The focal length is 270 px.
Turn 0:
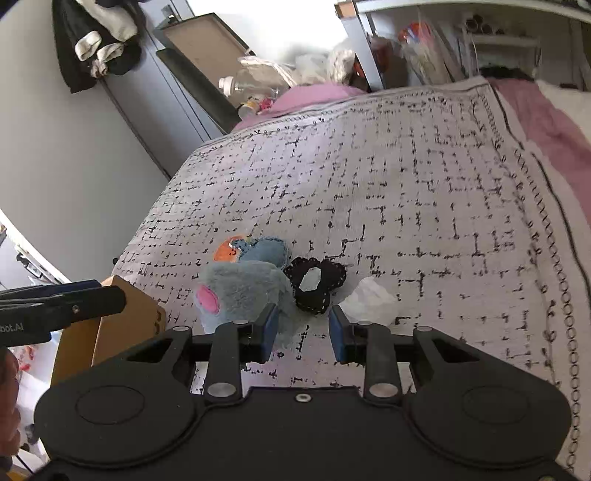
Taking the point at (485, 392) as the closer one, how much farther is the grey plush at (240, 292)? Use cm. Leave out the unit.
15.2
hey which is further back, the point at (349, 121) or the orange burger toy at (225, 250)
point at (349, 121)
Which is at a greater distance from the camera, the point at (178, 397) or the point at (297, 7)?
point at (297, 7)
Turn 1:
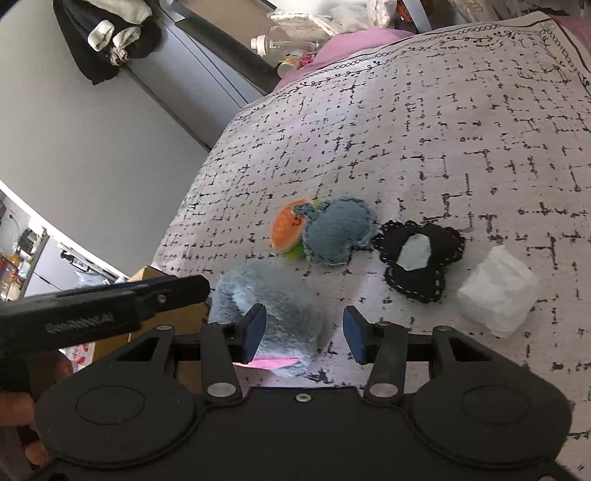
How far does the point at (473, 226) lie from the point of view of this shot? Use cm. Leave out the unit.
17.3
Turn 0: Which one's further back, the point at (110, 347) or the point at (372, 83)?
point at (372, 83)
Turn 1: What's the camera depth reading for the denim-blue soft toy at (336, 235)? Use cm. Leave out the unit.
22.2
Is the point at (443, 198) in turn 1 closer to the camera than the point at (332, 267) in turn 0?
Yes.
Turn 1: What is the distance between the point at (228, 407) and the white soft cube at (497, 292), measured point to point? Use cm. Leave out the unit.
13.9
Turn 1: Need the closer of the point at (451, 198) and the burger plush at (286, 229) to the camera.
point at (451, 198)
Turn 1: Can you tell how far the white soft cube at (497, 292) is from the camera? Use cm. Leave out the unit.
11.9
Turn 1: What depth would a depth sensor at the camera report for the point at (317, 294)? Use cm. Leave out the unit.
22.7
